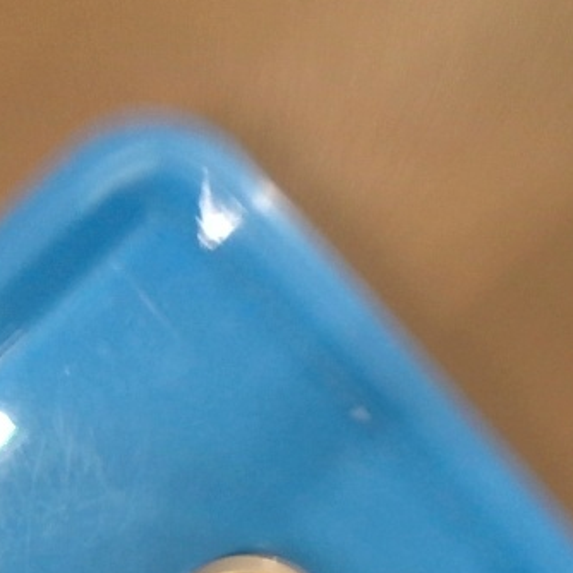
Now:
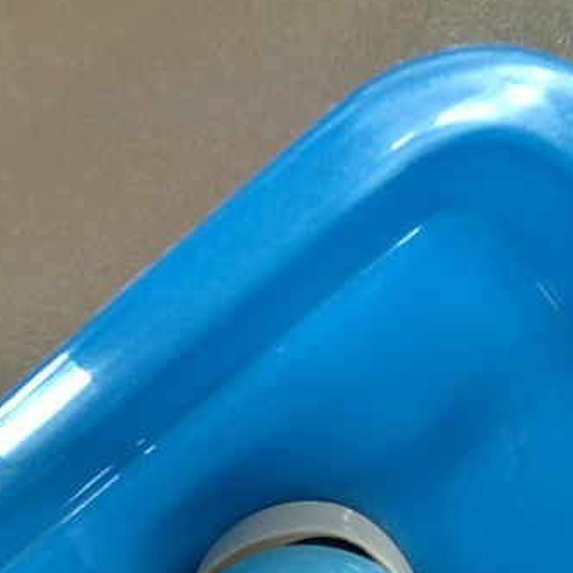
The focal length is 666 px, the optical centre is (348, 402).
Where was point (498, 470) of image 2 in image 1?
[208, 381]
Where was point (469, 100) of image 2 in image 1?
[134, 167]
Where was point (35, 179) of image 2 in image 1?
out of view
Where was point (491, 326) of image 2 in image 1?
[192, 293]
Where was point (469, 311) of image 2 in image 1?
[177, 284]
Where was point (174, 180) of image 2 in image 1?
out of view
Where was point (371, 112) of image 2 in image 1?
[82, 174]
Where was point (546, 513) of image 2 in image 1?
[241, 406]
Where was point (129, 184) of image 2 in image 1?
out of view
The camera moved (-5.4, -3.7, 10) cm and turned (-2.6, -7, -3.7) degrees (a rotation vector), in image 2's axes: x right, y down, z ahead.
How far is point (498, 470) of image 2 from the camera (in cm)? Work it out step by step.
In image 1: (208, 381)
Lens distortion: small
Without the rotation = (208, 381) rotated by (2.6, 7, 3.7) degrees = (294, 345)
Disparity in x = 294 − 498 = -204 px
Pixels from centre = 294 − 348 = -54 px
Depth = (focal length × move right − pixels from centre × move ahead) / disparity = (666 × (-5.4) − (-54) × 10) / (-204) = (-3596.4 − (-540)) / (-204) = -3056.4 / (-204) = 15.0 cm
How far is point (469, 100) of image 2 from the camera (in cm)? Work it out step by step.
In image 1: (134, 167)
Lens distortion: small
Without the rotation = (134, 167) rotated by (2.6, 7, 3.7) degrees = (234, 129)
Disparity in x = 234 − 469 = -235 px
Pixels from centre = 234 − 348 = -114 px
Depth = (focal length × move right − pixels from centre × move ahead) / disparity = (666 × (-5.4) − (-114) × 10) / (-235) = (-3596.4 − (-1140)) / (-235) = -2456.4 / (-235) = 10.5 cm
